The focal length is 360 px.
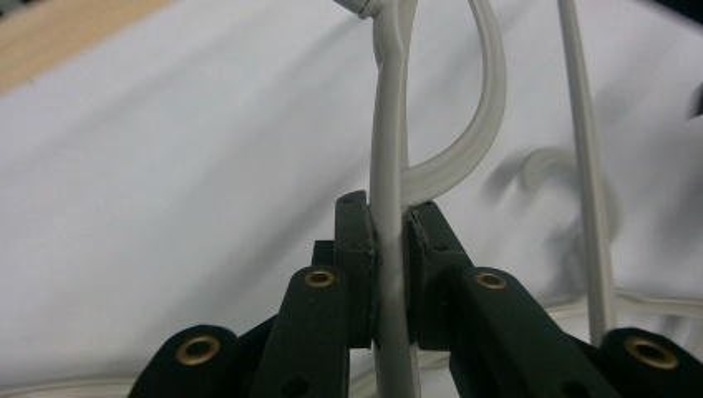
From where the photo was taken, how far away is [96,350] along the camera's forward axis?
17.6cm

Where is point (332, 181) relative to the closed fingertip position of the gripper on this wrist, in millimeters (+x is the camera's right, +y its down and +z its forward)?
(-22, -18, 110)

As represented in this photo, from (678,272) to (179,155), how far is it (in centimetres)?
31.1

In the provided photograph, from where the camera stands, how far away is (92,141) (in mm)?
226

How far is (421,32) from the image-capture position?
285mm

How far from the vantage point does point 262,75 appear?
0.26m

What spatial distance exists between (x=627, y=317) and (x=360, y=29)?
262 mm

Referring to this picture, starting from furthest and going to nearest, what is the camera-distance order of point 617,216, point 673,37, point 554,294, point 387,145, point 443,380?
point 673,37 > point 617,216 > point 554,294 > point 443,380 > point 387,145

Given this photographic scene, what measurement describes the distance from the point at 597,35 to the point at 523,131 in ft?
0.42

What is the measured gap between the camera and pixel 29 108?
233mm

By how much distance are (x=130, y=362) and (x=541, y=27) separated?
1.200 ft

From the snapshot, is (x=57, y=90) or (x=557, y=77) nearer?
(x=57, y=90)

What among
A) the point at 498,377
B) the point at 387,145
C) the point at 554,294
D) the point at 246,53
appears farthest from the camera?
the point at 246,53

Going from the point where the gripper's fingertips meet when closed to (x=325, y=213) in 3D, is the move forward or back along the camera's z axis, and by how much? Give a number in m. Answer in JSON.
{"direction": "forward", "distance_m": 0.101}

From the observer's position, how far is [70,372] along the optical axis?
17.0 centimetres

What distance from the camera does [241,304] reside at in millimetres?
189

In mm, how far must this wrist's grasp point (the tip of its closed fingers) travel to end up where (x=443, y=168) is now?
30

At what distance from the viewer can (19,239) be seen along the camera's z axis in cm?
19.7

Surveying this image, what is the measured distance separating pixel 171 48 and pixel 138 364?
0.696 feet

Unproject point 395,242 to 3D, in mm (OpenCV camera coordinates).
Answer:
(11, 11, 88)

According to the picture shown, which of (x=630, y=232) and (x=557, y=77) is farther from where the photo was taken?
(x=557, y=77)

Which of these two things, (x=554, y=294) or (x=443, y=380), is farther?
(x=554, y=294)

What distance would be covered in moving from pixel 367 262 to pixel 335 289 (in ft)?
0.04

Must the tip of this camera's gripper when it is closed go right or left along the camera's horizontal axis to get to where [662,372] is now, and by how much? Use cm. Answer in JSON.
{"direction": "right", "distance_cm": 3.5}

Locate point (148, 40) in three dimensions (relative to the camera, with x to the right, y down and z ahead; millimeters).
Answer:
(-150, -117, 264)

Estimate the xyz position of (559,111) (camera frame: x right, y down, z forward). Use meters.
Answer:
(0.150, -0.063, 0.259)

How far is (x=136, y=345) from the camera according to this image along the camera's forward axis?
178 millimetres
